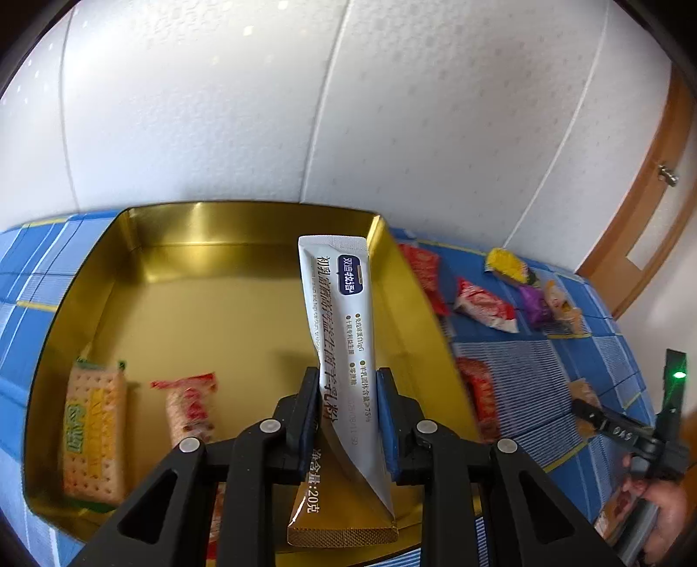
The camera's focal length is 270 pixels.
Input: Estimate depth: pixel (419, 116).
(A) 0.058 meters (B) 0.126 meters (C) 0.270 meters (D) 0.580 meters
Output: (C)
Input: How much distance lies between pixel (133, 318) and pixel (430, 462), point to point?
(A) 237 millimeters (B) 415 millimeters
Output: (A)
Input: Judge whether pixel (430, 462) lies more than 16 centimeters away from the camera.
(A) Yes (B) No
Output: (B)
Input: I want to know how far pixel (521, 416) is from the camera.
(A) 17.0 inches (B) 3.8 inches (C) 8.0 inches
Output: (C)
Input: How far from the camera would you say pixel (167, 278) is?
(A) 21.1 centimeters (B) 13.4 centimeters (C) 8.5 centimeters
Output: (A)
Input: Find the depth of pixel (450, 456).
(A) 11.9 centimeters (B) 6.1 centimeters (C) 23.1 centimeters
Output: (B)
